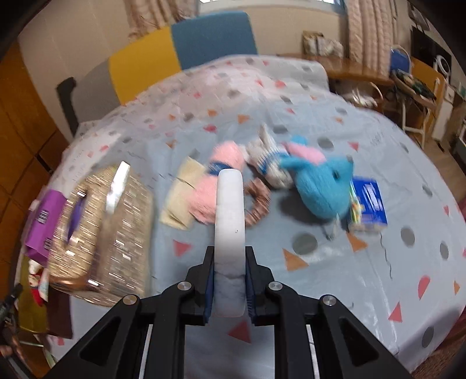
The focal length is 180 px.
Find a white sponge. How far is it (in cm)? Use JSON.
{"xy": [229, 216], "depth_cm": 11.7}
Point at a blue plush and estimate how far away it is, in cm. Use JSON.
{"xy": [323, 184], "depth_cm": 15.7}
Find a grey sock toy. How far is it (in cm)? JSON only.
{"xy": [266, 157], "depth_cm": 22.7}
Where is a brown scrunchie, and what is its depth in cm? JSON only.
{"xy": [258, 204], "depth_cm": 22.0}
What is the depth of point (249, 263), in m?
0.10
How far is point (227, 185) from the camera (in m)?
0.13
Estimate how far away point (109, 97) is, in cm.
68.6
